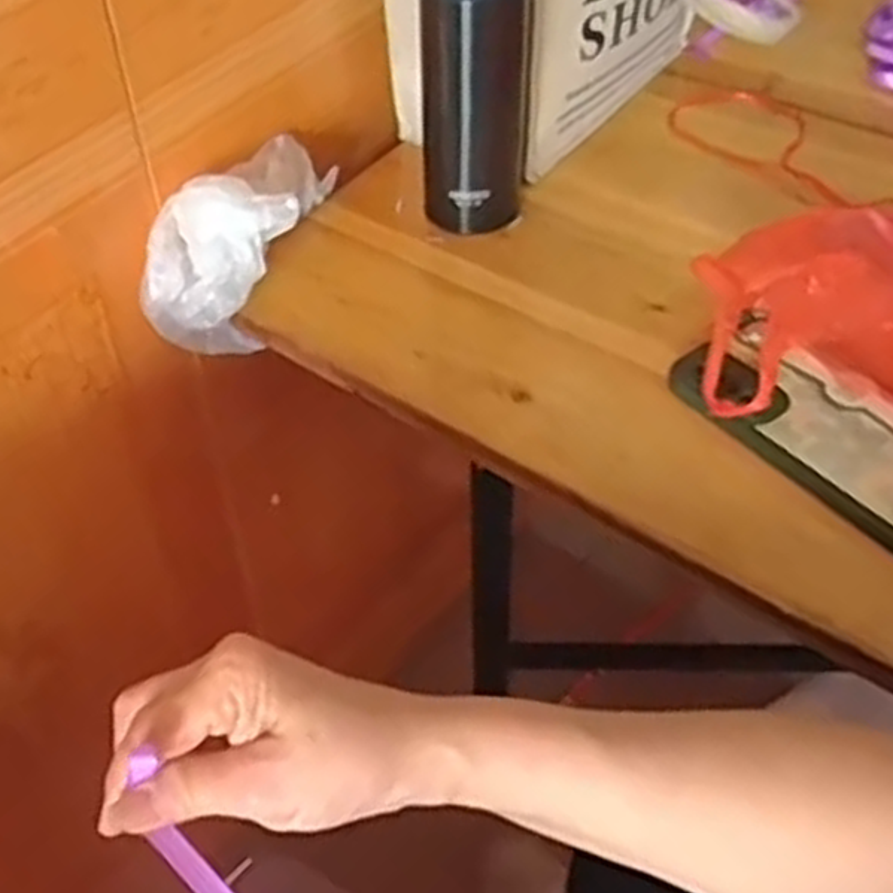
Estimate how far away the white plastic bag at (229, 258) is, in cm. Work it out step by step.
Edge pixels: (286, 135), (188, 352)
True size ~ 15.8 cm
Apparent size = sqrt((286 - 188)**2 + (352 - 135)**2) = 238 px
Focal length ~ 1090 px
Distance from the camera = focal length * true size / apparent size = 1090 * 15.8 / 238 = 72.4 cm
